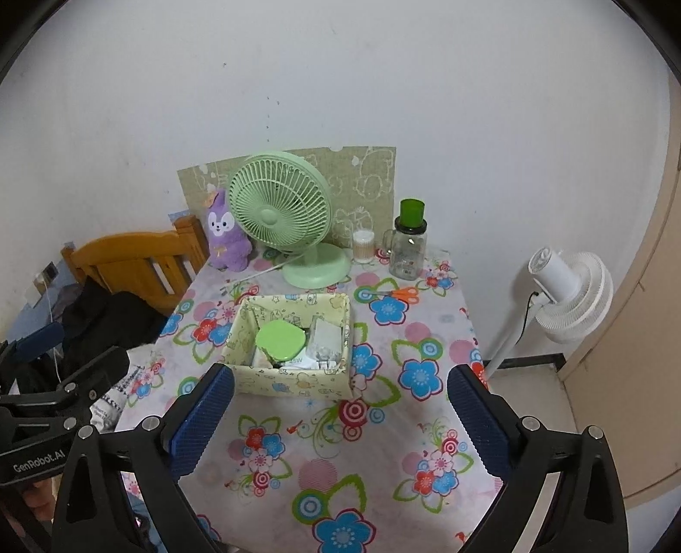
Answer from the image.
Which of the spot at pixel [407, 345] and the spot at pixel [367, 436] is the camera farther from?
The spot at pixel [407, 345].

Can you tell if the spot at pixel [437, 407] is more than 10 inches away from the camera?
Yes.

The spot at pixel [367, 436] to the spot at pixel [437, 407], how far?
5.0 inches.

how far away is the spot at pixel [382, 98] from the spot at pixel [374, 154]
5.6 inches.

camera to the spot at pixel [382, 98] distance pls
19.8 inches.

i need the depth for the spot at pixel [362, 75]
18.6 inches.

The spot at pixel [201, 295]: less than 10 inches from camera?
No.

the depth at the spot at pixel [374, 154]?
23.4 inches.

